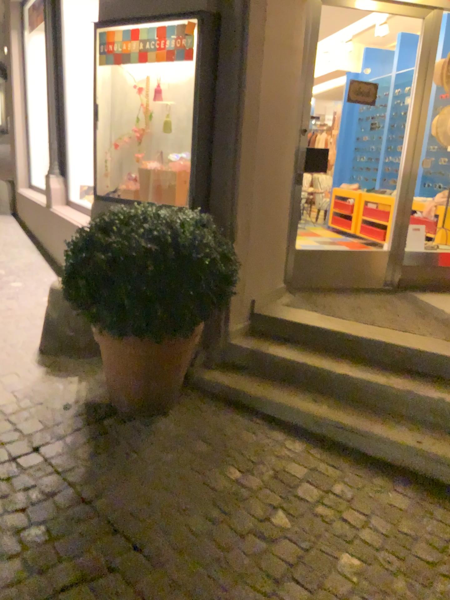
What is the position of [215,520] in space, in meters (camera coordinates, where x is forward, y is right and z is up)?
(1.85, -0.03, -0.84)

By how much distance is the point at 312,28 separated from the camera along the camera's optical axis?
10.9ft

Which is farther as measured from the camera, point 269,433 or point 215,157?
point 215,157

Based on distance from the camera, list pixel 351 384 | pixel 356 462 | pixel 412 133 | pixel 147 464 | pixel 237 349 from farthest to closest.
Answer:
pixel 412 133
pixel 237 349
pixel 351 384
pixel 356 462
pixel 147 464

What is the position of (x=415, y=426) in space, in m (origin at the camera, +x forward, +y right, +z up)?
(2.40, 0.91, -0.64)

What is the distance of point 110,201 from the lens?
9.85ft

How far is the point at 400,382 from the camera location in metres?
2.63

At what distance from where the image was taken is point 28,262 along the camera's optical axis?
4.69m

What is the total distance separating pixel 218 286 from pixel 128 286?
43 cm

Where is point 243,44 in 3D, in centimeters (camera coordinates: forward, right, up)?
(255, 10, 126)

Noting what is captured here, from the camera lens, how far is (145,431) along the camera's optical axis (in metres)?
2.39

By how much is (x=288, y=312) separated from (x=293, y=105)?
126 cm

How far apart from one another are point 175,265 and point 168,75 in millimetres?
1253

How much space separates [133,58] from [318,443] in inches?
87.6

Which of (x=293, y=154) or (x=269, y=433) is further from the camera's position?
(x=293, y=154)

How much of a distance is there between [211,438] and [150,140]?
5.55ft

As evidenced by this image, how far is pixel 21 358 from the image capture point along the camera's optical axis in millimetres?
3006

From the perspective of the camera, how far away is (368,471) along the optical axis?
2.26 meters

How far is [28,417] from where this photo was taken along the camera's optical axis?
7.91 feet

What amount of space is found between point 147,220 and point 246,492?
1234 mm

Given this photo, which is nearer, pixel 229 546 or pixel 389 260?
pixel 229 546

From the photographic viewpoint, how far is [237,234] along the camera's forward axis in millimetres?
2826

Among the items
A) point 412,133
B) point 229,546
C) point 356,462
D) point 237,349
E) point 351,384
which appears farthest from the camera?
point 412,133
